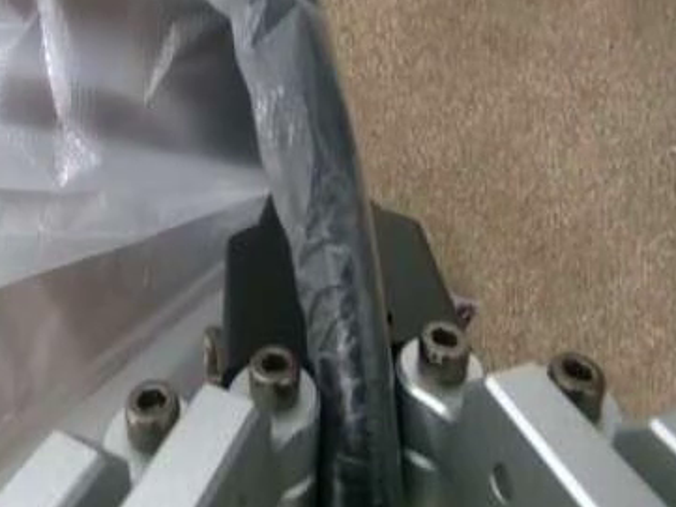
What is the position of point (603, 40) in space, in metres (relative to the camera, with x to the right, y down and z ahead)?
(0.182, -0.112, 0.450)

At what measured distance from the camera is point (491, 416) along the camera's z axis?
8.3cm

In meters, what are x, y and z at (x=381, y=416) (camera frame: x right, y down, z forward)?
(0.006, 0.017, 0.091)

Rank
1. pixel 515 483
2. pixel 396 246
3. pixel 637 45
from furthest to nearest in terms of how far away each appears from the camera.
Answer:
pixel 637 45, pixel 396 246, pixel 515 483

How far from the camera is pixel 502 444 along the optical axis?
0.081 meters

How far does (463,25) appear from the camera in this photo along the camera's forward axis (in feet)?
1.606

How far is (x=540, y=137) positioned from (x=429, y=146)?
0.257 ft

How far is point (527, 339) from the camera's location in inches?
17.46

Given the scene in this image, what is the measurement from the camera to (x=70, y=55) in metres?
0.107

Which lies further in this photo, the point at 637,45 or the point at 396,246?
the point at 637,45

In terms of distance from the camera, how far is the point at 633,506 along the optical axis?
0.224 feet

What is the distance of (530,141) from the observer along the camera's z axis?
460 millimetres

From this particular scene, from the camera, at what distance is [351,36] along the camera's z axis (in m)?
0.527

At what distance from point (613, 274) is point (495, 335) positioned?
8.0 centimetres

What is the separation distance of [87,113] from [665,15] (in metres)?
0.430

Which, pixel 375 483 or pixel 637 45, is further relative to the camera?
pixel 637 45

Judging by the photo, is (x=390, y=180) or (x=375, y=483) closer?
(x=375, y=483)

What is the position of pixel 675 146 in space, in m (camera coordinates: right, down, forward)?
(0.213, -0.052, 0.425)

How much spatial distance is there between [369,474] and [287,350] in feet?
0.058

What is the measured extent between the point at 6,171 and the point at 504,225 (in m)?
0.392

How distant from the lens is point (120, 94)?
11.2cm

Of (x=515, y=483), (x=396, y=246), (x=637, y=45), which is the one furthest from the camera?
(x=637, y=45)

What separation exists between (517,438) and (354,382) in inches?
0.90
